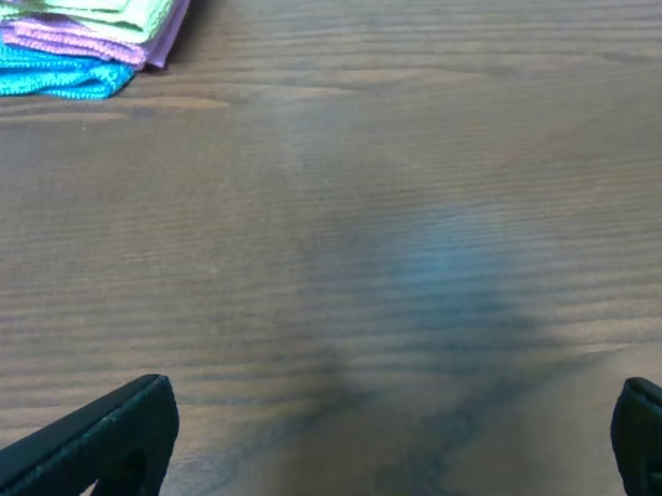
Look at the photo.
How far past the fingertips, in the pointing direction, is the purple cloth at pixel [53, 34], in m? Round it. 0.22
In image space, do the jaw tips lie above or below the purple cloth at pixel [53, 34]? below
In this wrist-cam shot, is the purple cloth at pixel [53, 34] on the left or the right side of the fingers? left
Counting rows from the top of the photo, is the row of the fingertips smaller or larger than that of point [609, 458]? smaller
